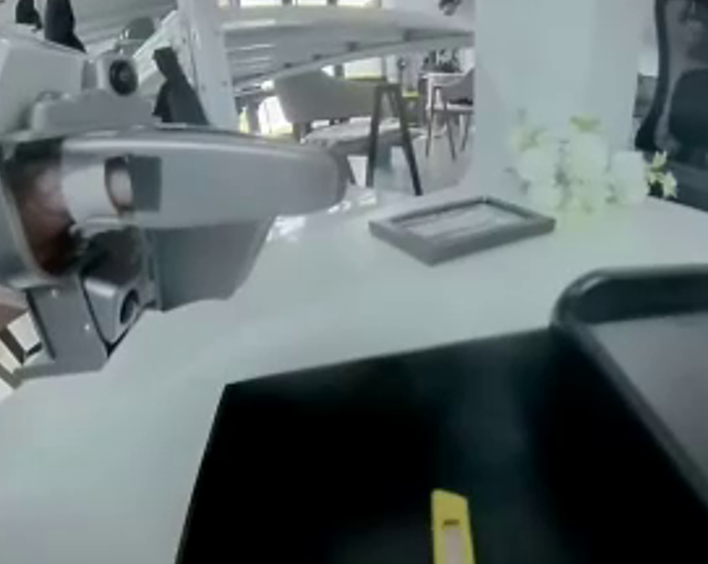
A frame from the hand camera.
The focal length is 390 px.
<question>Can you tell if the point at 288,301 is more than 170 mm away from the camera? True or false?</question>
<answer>true</answer>
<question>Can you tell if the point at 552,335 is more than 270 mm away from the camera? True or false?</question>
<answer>false</answer>
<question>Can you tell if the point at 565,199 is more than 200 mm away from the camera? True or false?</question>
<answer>true</answer>
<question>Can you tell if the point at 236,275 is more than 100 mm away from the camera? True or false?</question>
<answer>true</answer>
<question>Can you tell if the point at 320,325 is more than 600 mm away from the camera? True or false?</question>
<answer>false</answer>
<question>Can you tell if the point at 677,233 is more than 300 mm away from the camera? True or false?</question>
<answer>true</answer>
